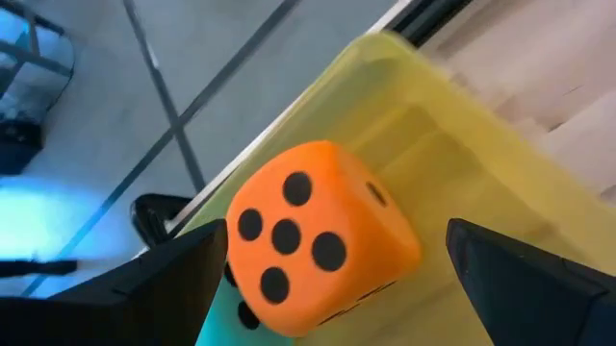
Centering the tool tip on the orange-red die at pixel (308, 239) calls for a sideways translation of 1.1 centimetres left.
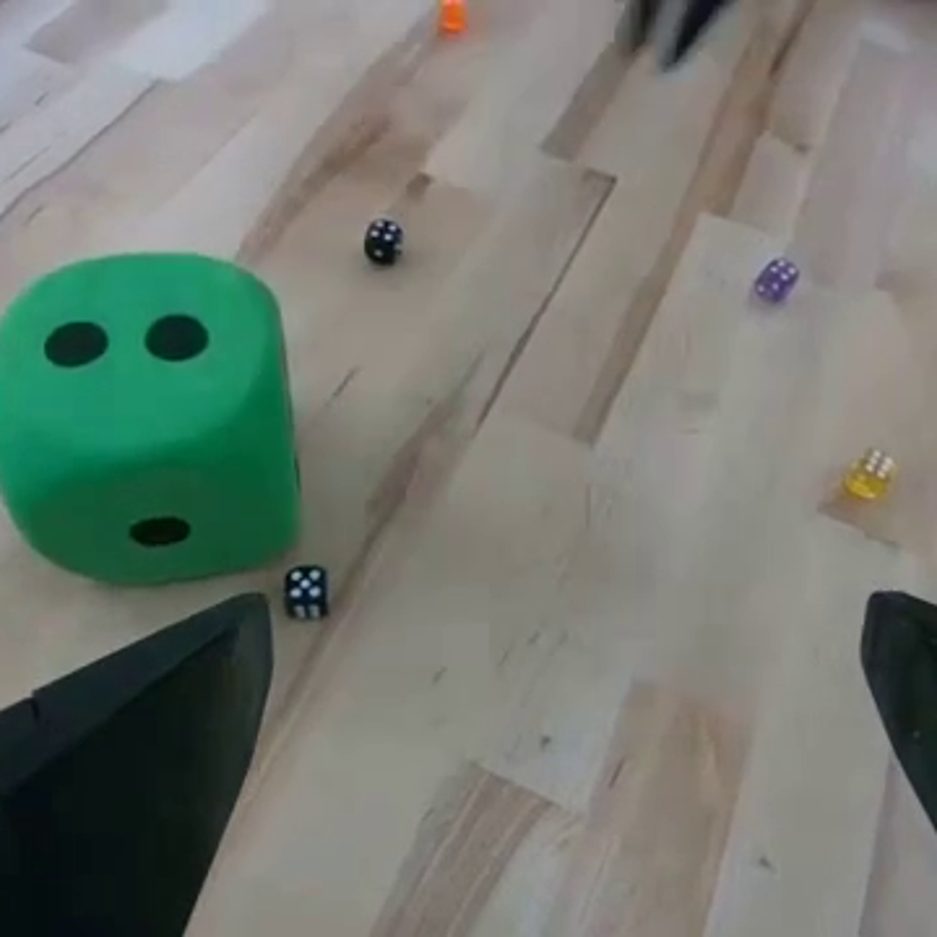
Centering the tool tip on the green die calls for a sideways translation of 10.4 centimetres left.
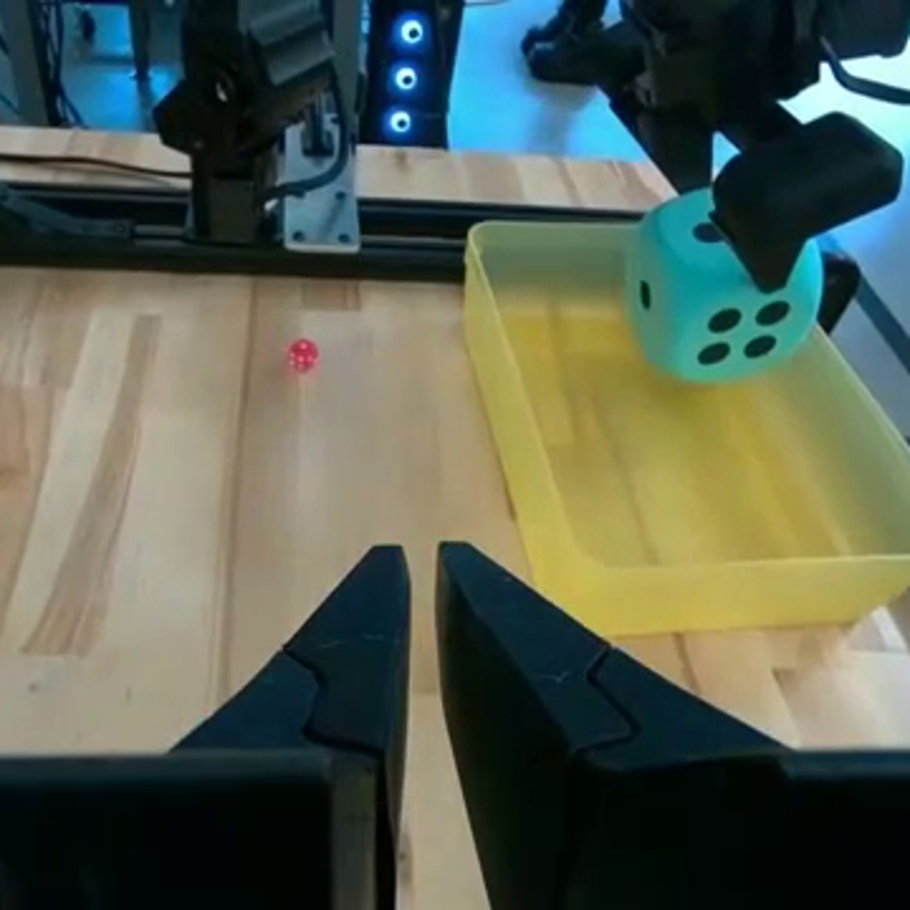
Centering the tool tip on the teal die calls for a sideways translation of 16.6 centimetres right.
